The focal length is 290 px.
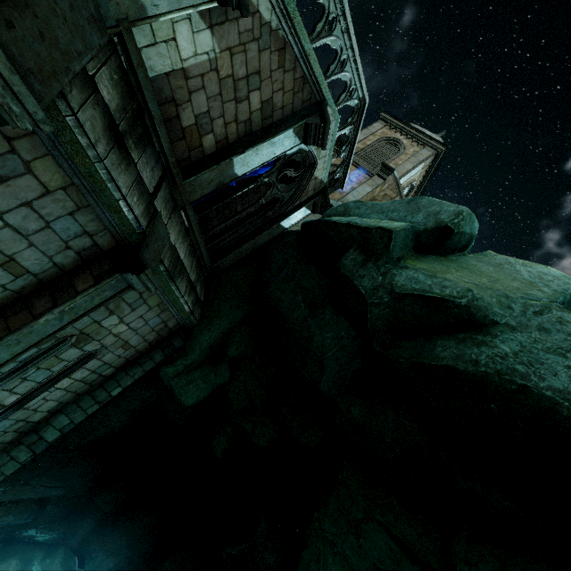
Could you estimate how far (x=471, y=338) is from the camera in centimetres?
497

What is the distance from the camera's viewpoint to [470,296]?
509 centimetres

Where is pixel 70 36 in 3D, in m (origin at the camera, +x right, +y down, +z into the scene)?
(-2.31, -2.69, 3.08)

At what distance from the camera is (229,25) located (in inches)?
194

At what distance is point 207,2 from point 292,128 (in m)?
3.22

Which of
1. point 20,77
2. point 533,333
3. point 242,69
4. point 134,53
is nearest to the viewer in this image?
point 20,77

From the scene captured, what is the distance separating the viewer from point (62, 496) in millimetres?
11781

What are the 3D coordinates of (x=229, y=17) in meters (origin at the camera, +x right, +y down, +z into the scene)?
(-0.95, -4.56, 4.85)

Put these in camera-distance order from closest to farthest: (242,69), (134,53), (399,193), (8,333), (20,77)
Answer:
1. (20,77)
2. (134,53)
3. (8,333)
4. (242,69)
5. (399,193)

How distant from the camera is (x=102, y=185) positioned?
4.04 m

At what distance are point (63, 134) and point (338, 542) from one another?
981 cm

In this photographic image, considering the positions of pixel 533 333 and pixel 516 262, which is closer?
pixel 533 333

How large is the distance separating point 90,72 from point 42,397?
22.1 feet

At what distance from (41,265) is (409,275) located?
21.2 ft

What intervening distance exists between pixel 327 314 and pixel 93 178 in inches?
203

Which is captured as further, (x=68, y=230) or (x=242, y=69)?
(x=242, y=69)

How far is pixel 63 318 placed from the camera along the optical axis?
4711 millimetres

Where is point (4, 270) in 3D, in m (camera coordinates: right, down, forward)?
(-4.04, -0.21, 4.11)

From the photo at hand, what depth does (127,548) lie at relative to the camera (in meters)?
12.5

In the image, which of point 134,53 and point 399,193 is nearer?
point 134,53

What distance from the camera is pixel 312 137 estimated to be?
7465mm

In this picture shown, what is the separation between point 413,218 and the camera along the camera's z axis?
22.7 ft

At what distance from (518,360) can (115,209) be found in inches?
259
